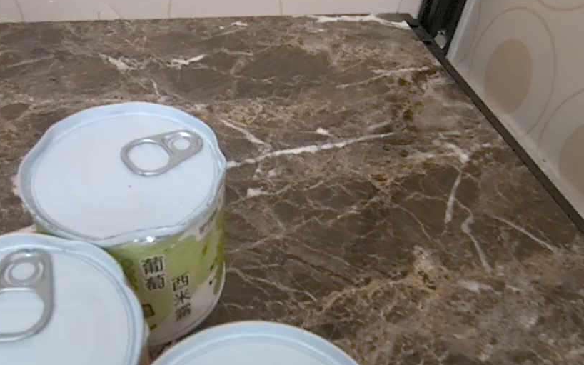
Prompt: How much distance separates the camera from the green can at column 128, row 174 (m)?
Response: 0.177 meters

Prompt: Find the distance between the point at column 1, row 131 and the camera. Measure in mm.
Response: 278 millimeters

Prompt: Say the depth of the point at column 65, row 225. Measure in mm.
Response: 156 millimeters

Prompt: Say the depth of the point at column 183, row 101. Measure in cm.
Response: 32.2 centimeters

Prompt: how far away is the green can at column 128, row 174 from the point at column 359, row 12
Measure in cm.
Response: 37.3 centimeters

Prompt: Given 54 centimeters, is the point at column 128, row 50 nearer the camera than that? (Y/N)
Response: Y

